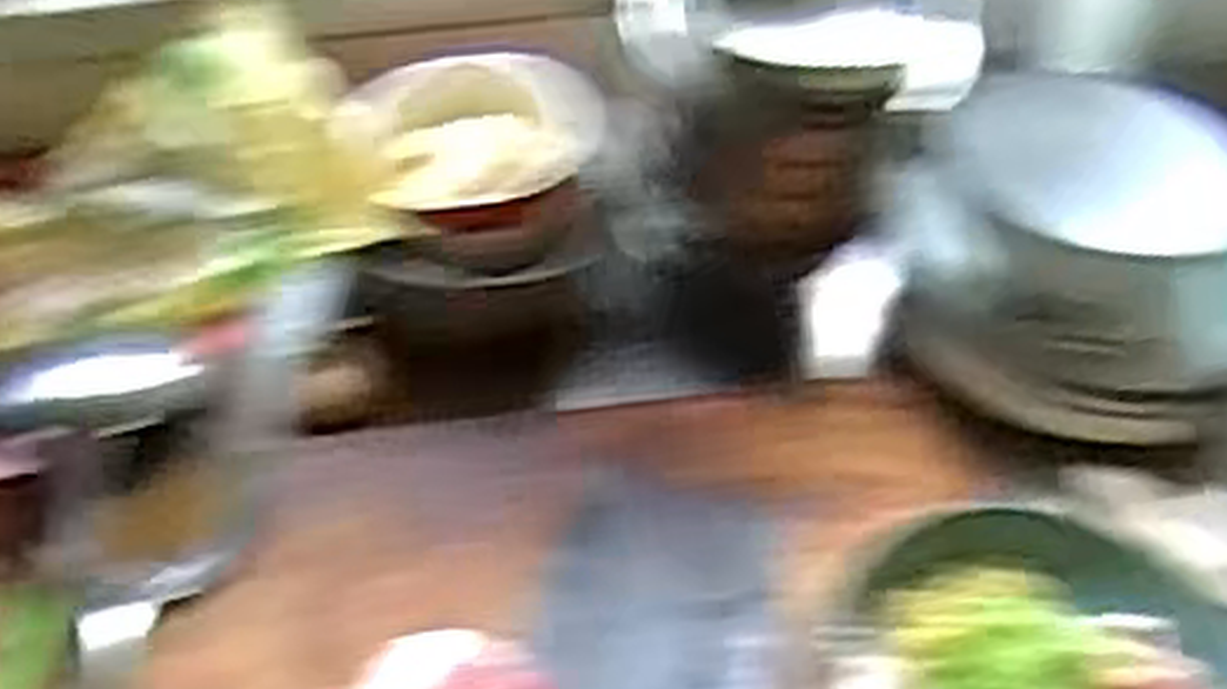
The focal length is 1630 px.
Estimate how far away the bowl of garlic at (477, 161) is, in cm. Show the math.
Endpoints: (352, 120), (606, 120)
Actual size ≈ 12.6 cm
Apparent size = 606 − 352 = 254 px
Depth = focal length × actual size / apparent size = 1630 × 12.6 / 254 = 80.9 cm
